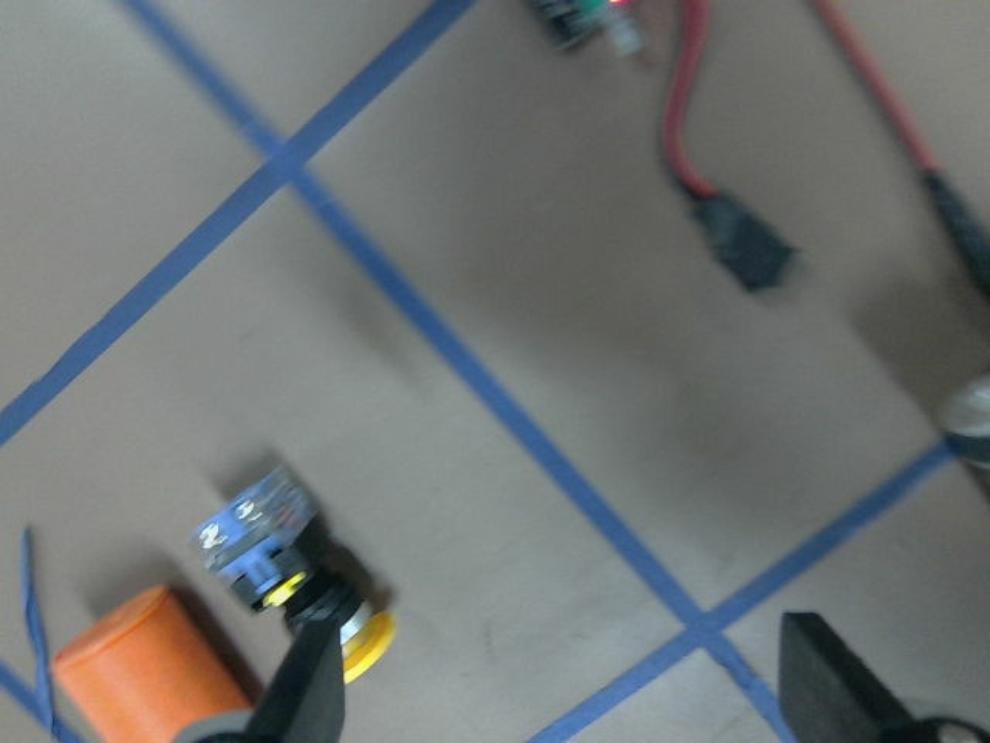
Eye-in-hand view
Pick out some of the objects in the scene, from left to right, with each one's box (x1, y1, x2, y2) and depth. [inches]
1. blue strip: [0, 0, 473, 447], 10.5 in
2. blue strip: [0, 529, 82, 743], 11.9 in
3. orange cylinder: [53, 587, 249, 743], 10.0 in
4. blue strip: [122, 0, 767, 717], 10.5 in
5. blue strip: [529, 630, 699, 743], 11.5 in
6. red cable black connector: [662, 0, 794, 291], 9.8 in
7. blue strip: [705, 633, 797, 743], 11.5 in
8. blue strip: [708, 444, 953, 630], 10.9 in
9. red cable black connector: [812, 0, 990, 296], 10.1 in

